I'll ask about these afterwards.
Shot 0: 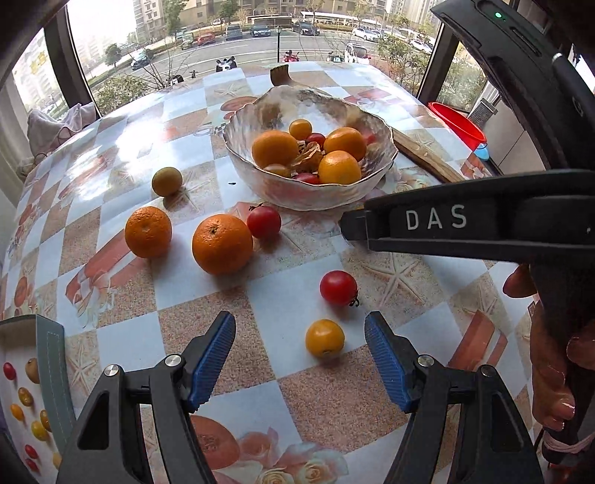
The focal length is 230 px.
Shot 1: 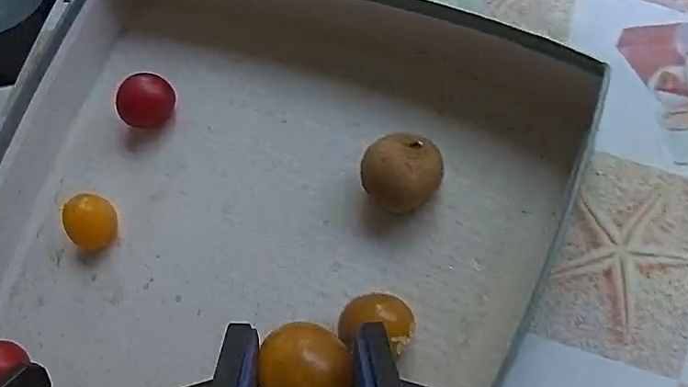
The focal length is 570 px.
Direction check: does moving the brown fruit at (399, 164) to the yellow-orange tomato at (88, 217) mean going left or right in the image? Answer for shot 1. left
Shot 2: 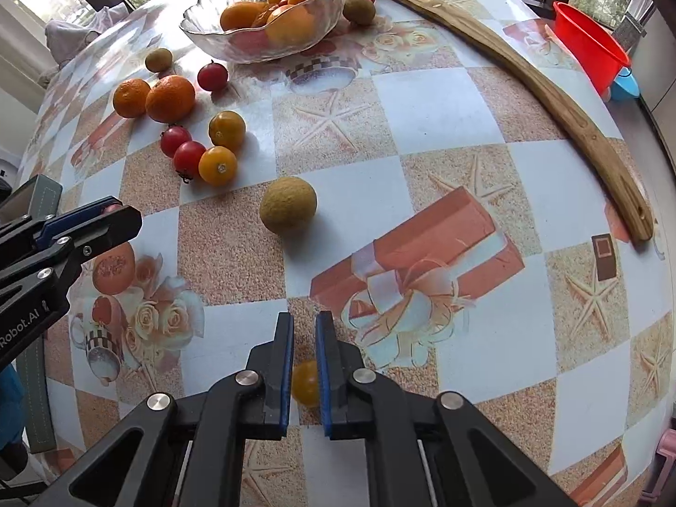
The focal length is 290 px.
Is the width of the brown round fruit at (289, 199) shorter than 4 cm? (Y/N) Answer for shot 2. Y
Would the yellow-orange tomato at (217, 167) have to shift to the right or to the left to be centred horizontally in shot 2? right
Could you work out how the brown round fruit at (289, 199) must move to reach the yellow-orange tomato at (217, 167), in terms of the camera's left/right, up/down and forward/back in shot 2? left 4.1 cm / up 2.3 cm / forward 2.3 cm
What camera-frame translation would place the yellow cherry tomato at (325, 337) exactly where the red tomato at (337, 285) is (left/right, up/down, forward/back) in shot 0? right 0.8 cm / up 2.6 cm / forward 1.4 cm
